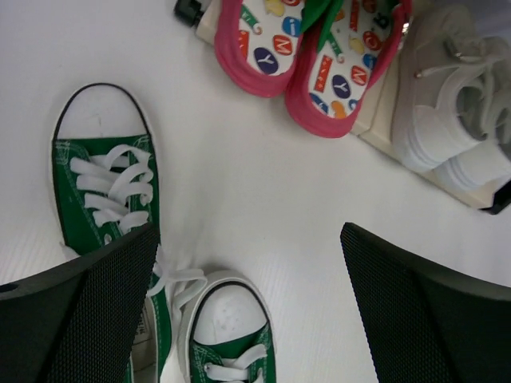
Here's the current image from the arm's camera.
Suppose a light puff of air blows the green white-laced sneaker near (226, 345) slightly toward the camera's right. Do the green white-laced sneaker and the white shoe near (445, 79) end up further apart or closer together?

closer together

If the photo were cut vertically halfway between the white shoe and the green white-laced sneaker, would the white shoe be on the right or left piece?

right

